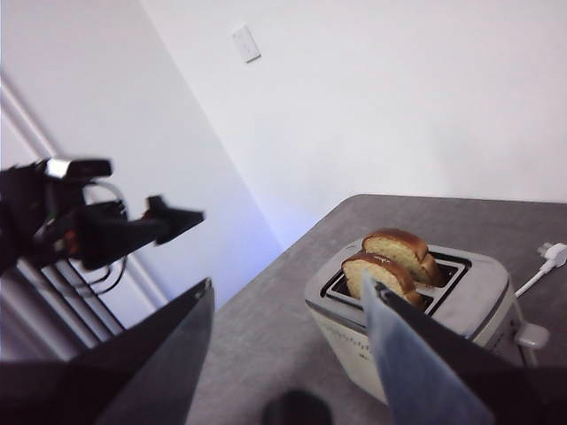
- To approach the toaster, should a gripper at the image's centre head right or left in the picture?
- right
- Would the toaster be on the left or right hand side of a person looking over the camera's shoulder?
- right
